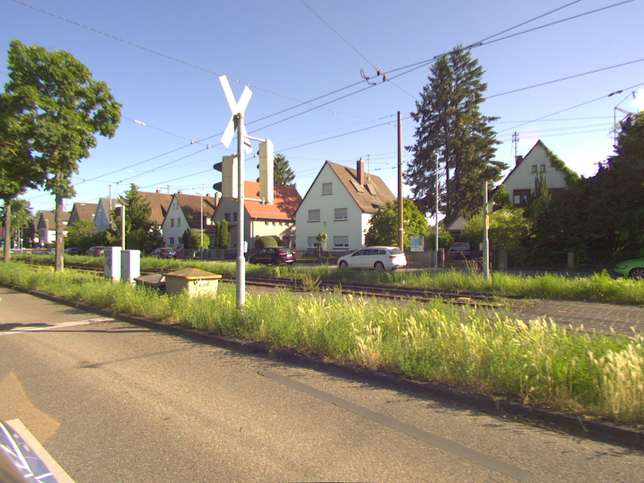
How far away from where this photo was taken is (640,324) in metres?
7.08

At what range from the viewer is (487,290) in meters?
12.4

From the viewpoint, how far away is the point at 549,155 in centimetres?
3346

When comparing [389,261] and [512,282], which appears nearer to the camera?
[512,282]

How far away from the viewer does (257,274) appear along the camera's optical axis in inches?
790

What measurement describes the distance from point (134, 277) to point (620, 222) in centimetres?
2174

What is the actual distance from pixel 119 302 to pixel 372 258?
1701cm

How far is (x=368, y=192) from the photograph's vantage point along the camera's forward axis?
43.6 meters

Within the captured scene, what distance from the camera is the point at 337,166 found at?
42.5m

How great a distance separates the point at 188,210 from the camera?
200 feet

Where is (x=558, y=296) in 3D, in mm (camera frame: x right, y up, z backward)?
(6478, -1464, -10890)

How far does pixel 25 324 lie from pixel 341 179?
34071 millimetres

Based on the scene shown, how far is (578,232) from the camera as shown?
19.9 m

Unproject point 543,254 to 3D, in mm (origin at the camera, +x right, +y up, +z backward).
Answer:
(12771, -735, -22916)

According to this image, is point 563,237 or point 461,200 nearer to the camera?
point 563,237

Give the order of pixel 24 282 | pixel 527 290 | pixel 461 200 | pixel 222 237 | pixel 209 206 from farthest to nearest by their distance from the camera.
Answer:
pixel 209 206 → pixel 461 200 → pixel 222 237 → pixel 24 282 → pixel 527 290

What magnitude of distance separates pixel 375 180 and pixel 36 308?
137 feet

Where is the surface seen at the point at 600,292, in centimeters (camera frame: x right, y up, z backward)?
(737, -130, -1048)

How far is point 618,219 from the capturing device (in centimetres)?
1885

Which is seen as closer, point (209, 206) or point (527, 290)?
point (527, 290)

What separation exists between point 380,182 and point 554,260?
97.0 ft

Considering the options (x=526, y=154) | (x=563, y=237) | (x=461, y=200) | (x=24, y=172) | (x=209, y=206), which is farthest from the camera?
(x=209, y=206)

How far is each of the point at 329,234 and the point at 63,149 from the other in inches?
1109
